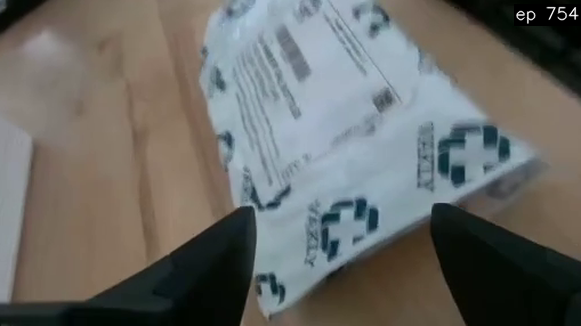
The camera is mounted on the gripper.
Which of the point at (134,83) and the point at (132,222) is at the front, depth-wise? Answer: Going with the point at (132,222).
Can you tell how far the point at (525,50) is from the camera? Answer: 19.0 centimetres, roughly.
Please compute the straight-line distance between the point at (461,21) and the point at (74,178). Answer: That's roughly 31.8 centimetres.
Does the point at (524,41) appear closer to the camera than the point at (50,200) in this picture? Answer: Yes
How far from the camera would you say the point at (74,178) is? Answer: Estimated at 31.7 centimetres.
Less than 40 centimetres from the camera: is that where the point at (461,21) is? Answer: Yes
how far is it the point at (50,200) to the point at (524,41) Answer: My estimate is 36.3 centimetres.
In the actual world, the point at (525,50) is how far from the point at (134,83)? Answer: Looks like 32.0 centimetres.
